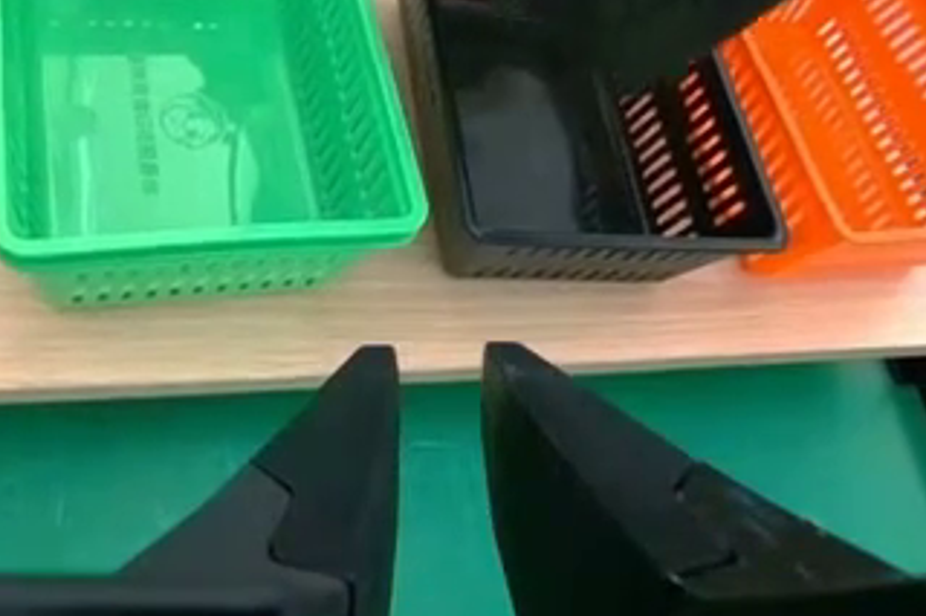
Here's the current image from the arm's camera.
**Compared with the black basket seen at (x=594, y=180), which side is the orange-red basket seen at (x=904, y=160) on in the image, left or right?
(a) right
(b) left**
(a)

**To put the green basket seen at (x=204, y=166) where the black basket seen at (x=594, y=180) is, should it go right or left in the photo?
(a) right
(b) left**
(a)

